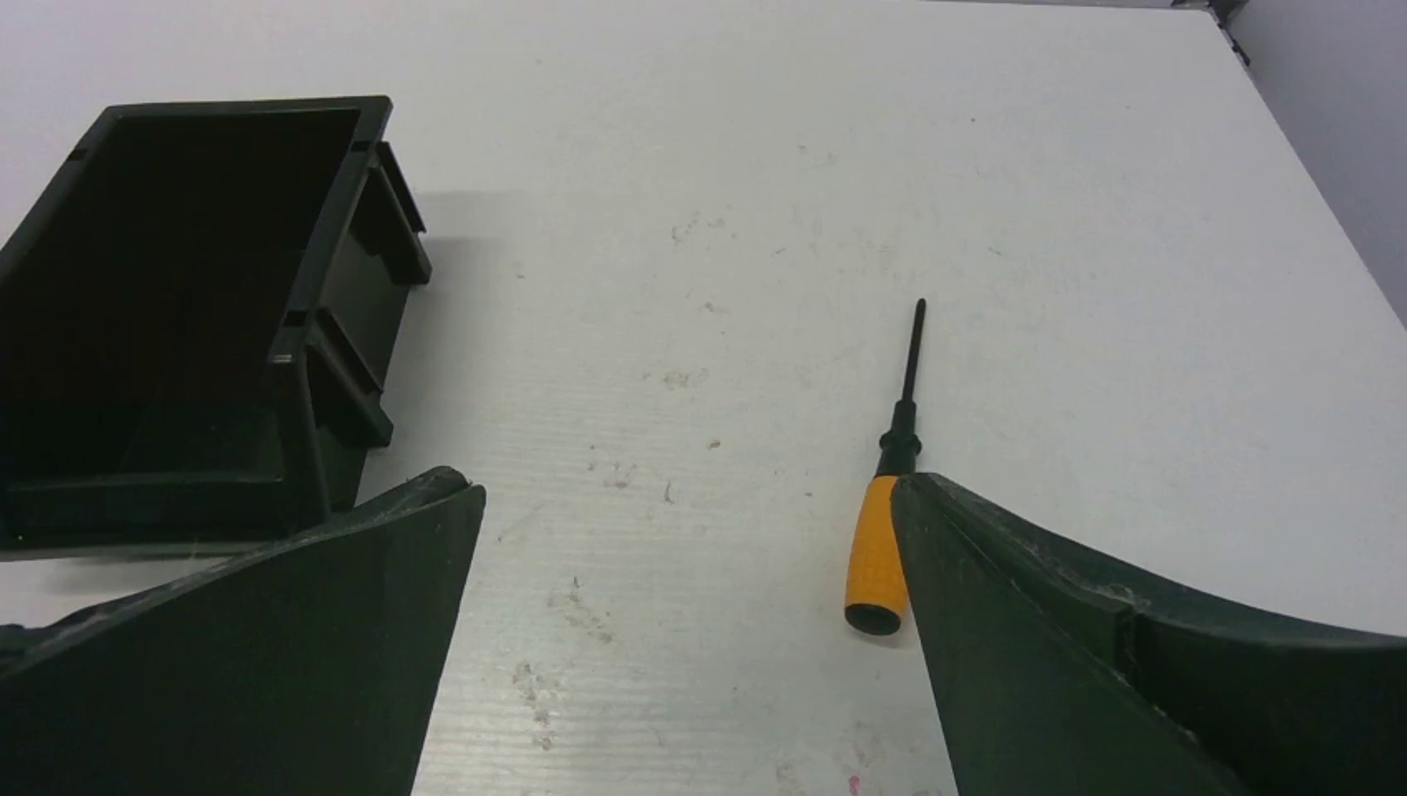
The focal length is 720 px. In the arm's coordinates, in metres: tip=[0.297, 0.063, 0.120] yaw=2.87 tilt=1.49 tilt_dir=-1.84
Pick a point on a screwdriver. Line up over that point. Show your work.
Screwdriver: at (876, 592)
Going straight down, the gripper lands at: (695, 651)
Offset right in the picture: about 0.060 m
Offset up in the picture: about 0.013 m
Picture right, in the arm's axes = (cos(yaw), sin(yaw)) = (cos(2.87), sin(2.87)) = (-0.963, 0.268)
Picture up, in the arm's axes = (-sin(yaw), cos(yaw)) = (-0.268, -0.963)
Move = offset right * picture right + offset up * picture up = 0.060 * (-0.963, 0.268) + 0.013 * (-0.268, -0.963) = (-0.061, 0.004) m
New position = tip + move = (0.297, 0.063) + (-0.061, 0.004) = (0.236, 0.067) m
Distance to move = sqrt((-0.061)^2 + 0.004^2) = 0.061 m
Lined up already (within 0.02 m)? 0.061 >= 0.02, so no
